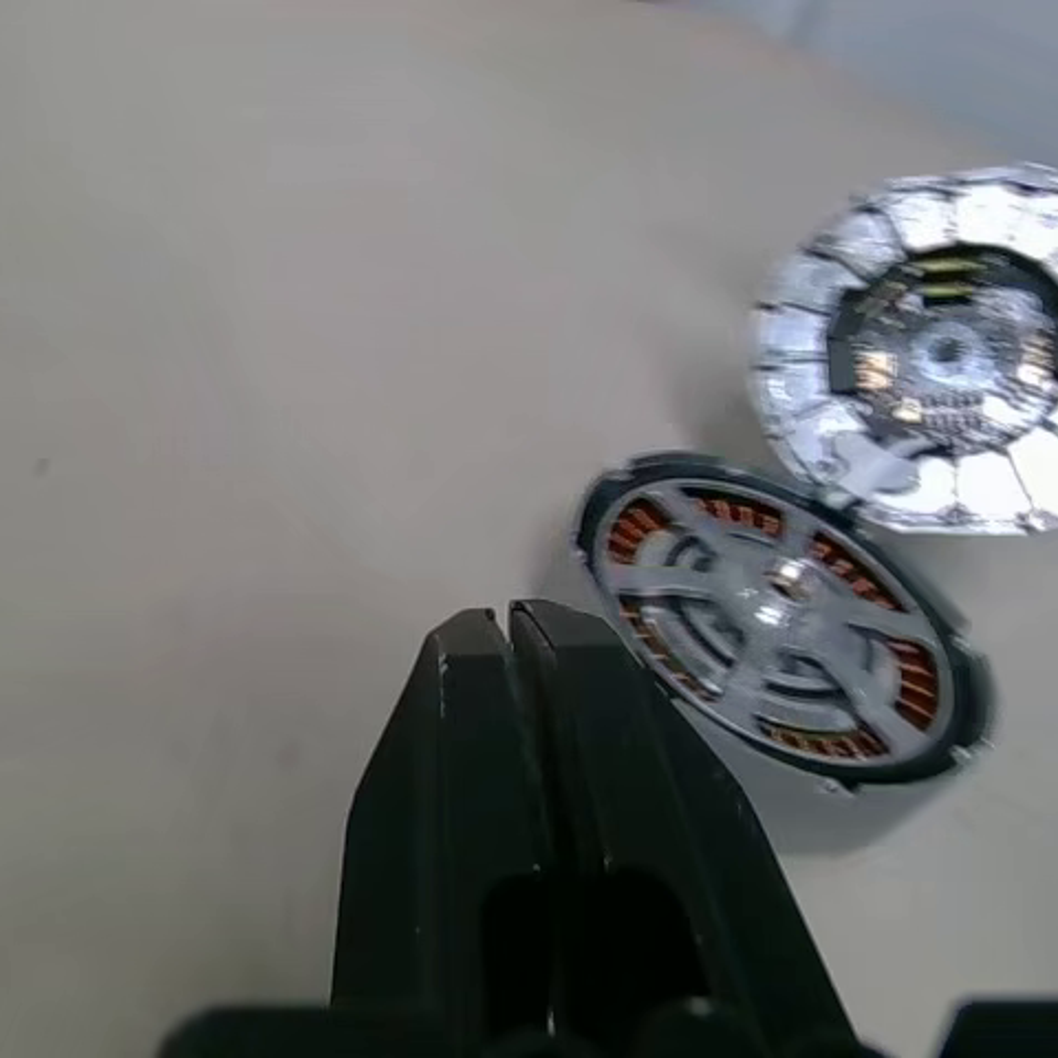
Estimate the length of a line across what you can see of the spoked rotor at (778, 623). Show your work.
True size ≈ 8.4 cm
Opposite edges: (614, 473), (941, 771)
Size in pixels = √((941 - 614)² + (771 - 473)²) = 442 px
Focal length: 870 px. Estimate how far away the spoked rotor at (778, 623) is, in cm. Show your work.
Distance from the camera = focal length × true size / size in pixels = 870 × 8.4 / 442 = 16.5 cm
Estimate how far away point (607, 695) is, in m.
0.073
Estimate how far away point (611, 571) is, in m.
0.178
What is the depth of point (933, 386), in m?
0.196
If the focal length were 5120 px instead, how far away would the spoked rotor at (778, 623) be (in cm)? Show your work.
Distance from the camera = focal length × true size / size in pixels = 5120 × 8.4 / 442 = 97.3 cm
